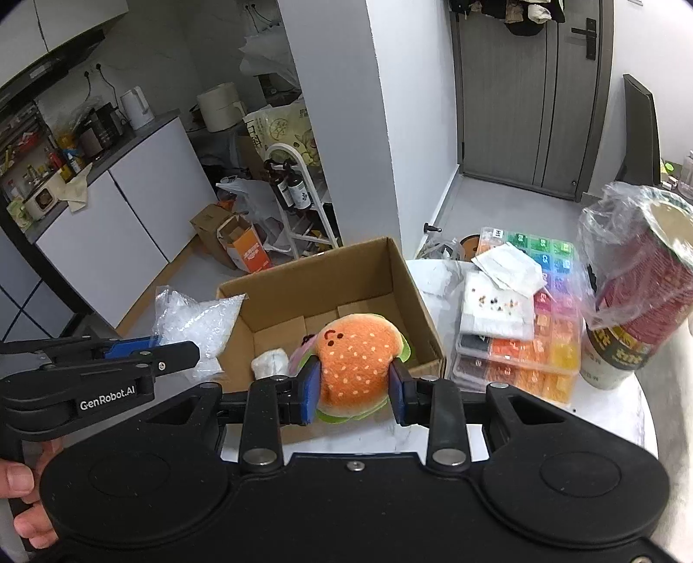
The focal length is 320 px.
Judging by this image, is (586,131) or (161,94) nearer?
(586,131)

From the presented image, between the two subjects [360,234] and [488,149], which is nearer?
[360,234]

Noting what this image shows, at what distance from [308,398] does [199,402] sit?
0.04 m

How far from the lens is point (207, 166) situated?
172.4 cm

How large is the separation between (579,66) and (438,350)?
1.61m

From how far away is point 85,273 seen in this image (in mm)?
1129

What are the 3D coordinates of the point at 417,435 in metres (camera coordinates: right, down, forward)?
(0.062, 0.152, 0.299)

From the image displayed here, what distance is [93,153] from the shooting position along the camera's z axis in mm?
1174

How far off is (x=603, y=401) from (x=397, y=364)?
315mm

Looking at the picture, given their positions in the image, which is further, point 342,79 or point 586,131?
point 586,131

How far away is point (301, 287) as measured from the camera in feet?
1.21

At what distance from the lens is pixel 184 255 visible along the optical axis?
5.487ft

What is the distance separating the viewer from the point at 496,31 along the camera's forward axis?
104.9cm

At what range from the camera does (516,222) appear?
1.47 meters

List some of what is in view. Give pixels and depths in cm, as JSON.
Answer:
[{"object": "colourful bead organiser", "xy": [560, 328], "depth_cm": 27.8}, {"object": "open cardboard box", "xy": [312, 276], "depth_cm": 35.9}, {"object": "plush hamburger", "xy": [355, 360], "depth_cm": 13.6}]

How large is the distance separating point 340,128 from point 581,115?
1.26 m

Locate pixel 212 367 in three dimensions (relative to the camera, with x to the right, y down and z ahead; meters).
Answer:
(-0.100, 0.057, 0.206)

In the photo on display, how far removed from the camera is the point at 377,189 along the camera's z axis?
98.9 cm
